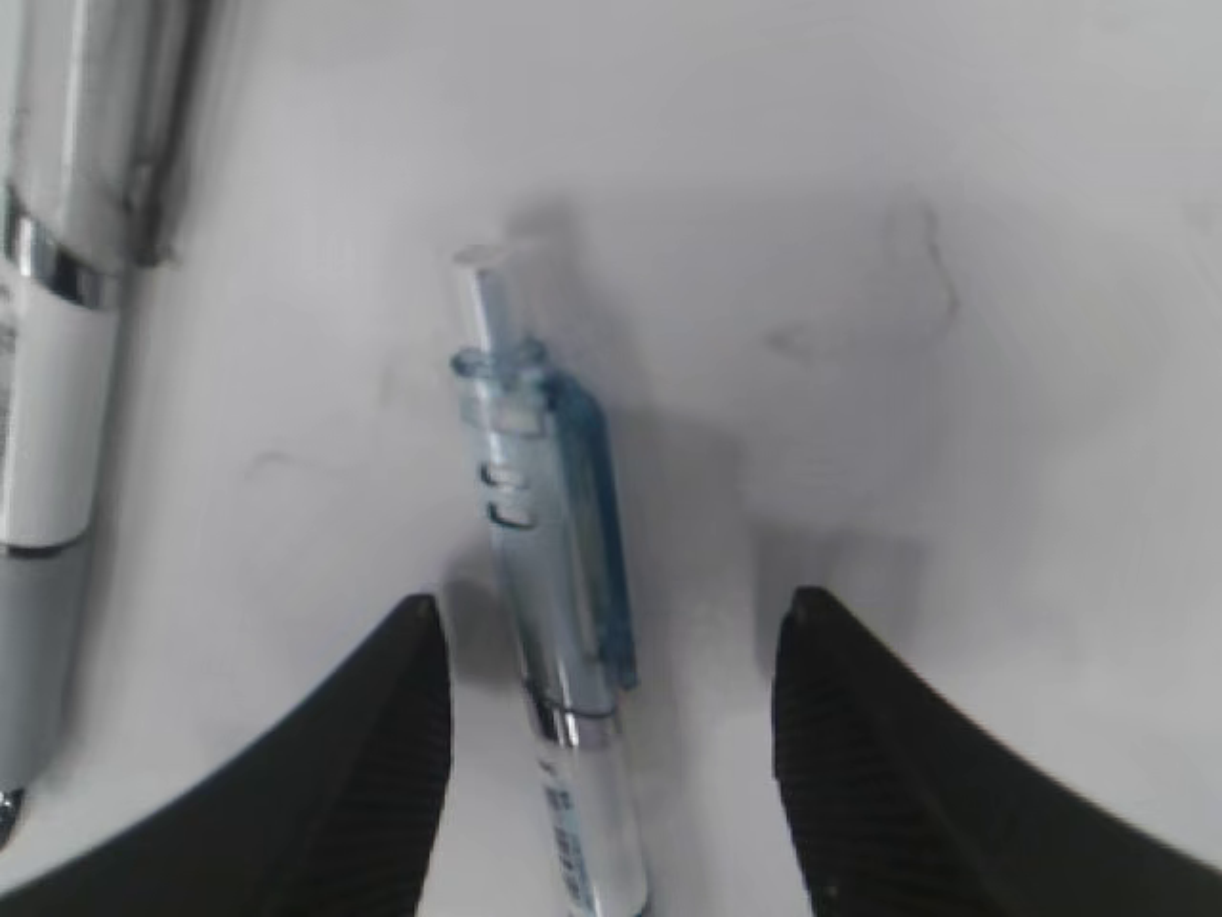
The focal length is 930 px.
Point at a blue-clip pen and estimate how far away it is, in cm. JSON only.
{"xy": [556, 633], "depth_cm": 11.3}
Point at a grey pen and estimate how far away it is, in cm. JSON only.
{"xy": [58, 383], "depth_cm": 10.0}
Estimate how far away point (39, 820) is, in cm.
13.7
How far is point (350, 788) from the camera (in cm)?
8.0
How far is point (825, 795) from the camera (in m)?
0.097
